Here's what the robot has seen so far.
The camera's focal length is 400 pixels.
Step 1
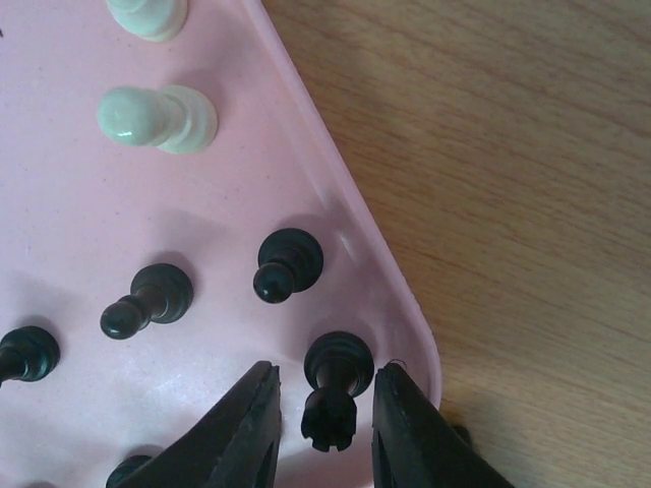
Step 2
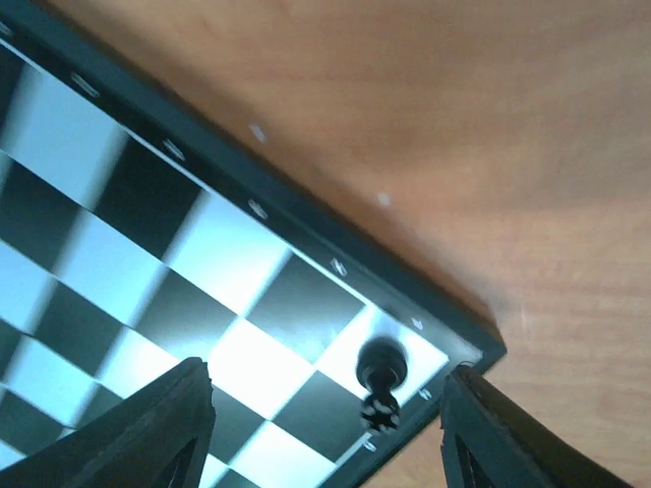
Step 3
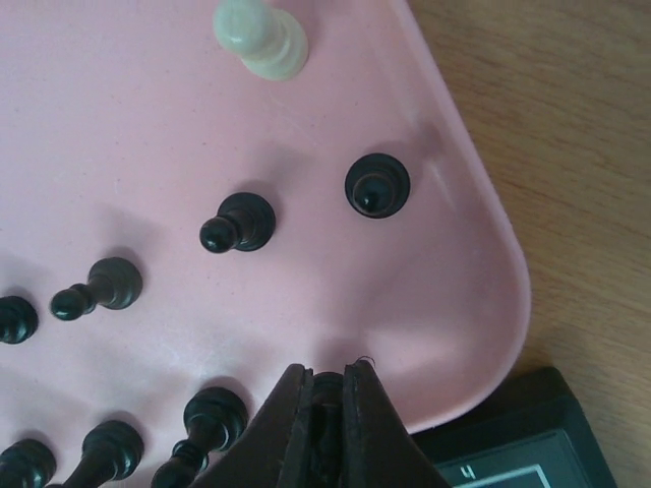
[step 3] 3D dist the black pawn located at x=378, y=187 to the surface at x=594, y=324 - 7.0 cm
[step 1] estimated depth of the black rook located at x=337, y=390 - 8.2 cm
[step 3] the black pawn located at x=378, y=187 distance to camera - 8.0 cm
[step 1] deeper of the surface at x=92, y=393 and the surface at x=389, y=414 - the surface at x=92, y=393
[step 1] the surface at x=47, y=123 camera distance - 9.9 cm
